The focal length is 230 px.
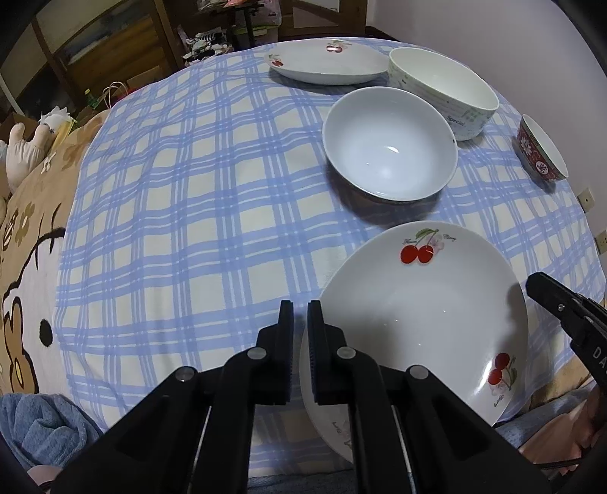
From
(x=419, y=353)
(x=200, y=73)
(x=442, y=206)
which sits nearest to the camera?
(x=419, y=353)

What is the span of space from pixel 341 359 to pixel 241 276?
119 mm

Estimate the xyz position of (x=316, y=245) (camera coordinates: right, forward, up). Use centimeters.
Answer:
(1.3, 18.1, 0.1)

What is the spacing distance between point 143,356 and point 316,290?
161mm

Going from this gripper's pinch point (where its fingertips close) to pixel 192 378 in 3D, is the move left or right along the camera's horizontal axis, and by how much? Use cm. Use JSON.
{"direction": "left", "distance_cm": 3.6}

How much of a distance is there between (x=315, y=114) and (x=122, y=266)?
259mm

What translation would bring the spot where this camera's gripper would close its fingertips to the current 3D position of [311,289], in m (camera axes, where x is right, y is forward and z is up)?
(0.009, 0.039, 0.004)

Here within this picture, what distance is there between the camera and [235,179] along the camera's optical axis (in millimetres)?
210

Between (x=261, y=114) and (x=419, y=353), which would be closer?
(x=419, y=353)

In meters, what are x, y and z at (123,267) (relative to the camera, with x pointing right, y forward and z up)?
(-0.175, 0.182, -0.020)

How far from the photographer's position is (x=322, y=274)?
0.17 meters

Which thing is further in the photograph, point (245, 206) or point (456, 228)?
point (245, 206)

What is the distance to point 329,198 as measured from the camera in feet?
0.64

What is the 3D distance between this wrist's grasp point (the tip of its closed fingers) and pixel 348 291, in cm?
3.3

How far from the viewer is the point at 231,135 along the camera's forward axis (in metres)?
0.23

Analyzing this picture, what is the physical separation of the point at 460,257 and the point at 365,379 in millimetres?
141

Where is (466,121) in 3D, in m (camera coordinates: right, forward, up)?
(0.176, 0.175, 0.133)

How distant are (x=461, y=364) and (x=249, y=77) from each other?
423mm

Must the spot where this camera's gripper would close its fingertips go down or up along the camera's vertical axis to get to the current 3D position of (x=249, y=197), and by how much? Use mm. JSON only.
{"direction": "up", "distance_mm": 80}

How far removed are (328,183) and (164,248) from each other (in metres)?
0.16

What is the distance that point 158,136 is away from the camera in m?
0.25

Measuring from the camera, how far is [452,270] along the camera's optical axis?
15.5 centimetres

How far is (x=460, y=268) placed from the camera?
0.15 metres

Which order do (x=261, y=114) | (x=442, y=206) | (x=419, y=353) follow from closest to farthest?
(x=419, y=353)
(x=442, y=206)
(x=261, y=114)

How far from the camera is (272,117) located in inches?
9.26

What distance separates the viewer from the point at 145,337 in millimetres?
158

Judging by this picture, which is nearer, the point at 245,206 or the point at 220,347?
the point at 220,347
